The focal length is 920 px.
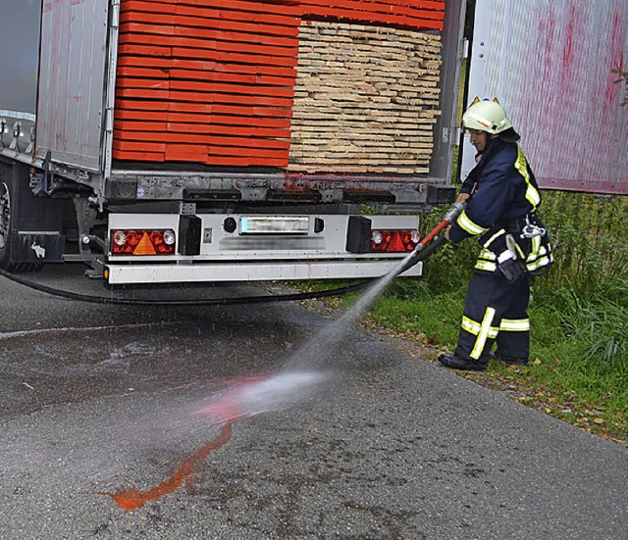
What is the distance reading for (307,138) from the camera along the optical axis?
6840 mm

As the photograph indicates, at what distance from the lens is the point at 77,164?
21.5ft

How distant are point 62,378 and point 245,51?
259 centimetres

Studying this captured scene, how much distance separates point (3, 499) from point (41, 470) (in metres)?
0.35

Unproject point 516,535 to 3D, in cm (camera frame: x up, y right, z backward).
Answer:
(-114, 87, -396)

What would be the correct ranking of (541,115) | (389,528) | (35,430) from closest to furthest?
(389,528) < (35,430) < (541,115)

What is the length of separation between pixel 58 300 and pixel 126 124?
8.58 feet

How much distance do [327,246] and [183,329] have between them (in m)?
1.37

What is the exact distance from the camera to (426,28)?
723 centimetres

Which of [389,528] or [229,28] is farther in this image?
[229,28]

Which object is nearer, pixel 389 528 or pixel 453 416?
pixel 389 528

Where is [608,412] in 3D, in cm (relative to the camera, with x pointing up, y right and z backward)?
(-91, 188, -591)

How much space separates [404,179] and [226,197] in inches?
58.8

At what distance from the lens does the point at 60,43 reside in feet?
23.1

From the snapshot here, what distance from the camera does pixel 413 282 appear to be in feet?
29.8

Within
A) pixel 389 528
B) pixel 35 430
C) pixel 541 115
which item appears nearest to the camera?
pixel 389 528

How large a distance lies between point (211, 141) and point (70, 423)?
7.82ft

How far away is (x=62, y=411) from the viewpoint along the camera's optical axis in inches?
206

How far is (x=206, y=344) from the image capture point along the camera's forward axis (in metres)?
7.04

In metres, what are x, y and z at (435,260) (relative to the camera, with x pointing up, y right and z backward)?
(0.10, 1.22, -9.29)

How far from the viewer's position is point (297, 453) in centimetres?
474

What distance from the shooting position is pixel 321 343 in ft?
23.9

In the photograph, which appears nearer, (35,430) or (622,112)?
(35,430)
